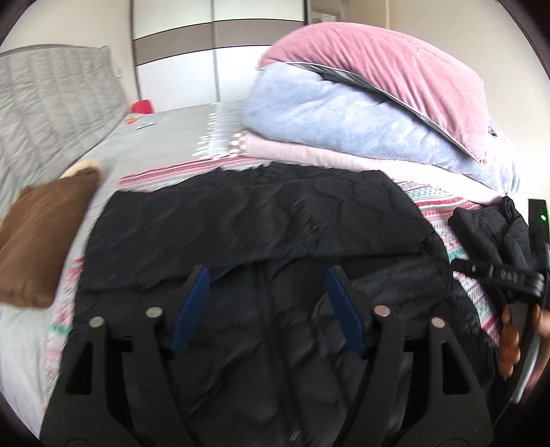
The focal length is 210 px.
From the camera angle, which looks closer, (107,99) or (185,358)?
(185,358)

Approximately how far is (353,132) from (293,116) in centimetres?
14.4

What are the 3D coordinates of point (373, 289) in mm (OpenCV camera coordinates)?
(130, 88, 228)

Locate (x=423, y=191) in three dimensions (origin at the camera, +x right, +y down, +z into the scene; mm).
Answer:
(405, -70, 441)

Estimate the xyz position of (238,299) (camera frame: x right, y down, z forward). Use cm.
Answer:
(-3.6, 10.0, 24.5)

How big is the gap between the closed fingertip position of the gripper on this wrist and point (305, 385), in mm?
131

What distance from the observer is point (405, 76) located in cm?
33.0

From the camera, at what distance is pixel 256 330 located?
21.2 centimetres

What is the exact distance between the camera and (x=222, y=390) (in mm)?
147

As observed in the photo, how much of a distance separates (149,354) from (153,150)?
75.4cm

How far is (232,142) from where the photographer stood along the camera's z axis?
551 mm

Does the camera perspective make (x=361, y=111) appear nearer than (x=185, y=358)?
No

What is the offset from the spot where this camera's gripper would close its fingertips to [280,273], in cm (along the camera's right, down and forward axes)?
(1.6, 3.6, 13.3)

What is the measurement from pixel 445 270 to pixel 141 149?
0.951m

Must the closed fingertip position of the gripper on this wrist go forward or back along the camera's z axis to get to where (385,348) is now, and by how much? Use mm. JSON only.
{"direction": "back", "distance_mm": 78}

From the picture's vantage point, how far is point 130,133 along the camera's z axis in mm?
855

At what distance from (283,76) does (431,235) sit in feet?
1.506

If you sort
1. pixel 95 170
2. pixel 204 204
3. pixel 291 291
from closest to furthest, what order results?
pixel 291 291 → pixel 204 204 → pixel 95 170

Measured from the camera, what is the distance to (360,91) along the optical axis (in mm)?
443

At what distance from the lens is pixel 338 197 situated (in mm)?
368

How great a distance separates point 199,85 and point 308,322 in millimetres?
2142

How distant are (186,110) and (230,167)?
861mm

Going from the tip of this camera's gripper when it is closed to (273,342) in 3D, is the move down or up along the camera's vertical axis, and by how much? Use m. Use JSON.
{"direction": "down", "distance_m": 0.098}

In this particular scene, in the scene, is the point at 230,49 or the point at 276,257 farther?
the point at 230,49

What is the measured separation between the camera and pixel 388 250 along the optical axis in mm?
280

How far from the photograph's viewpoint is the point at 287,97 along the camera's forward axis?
432mm

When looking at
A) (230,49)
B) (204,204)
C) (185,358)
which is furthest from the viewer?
(230,49)
